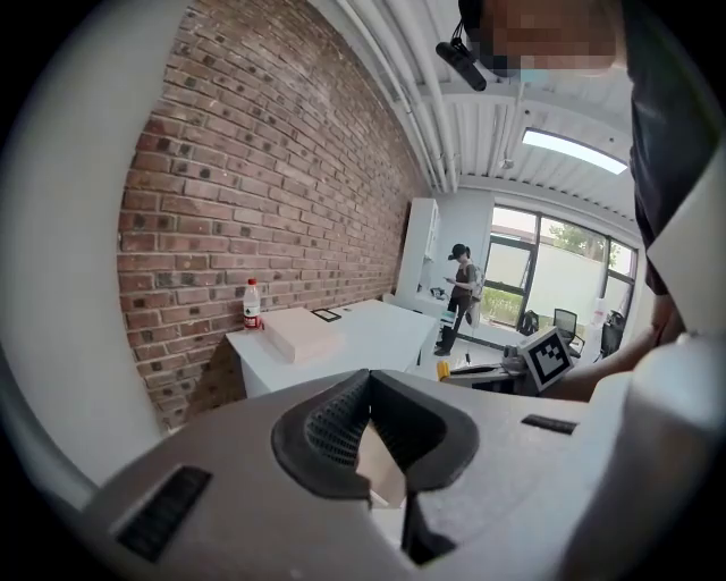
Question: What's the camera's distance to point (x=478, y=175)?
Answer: 245.6 cm

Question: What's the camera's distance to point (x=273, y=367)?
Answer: 48.6 cm

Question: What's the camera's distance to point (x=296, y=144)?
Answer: 61.7 cm

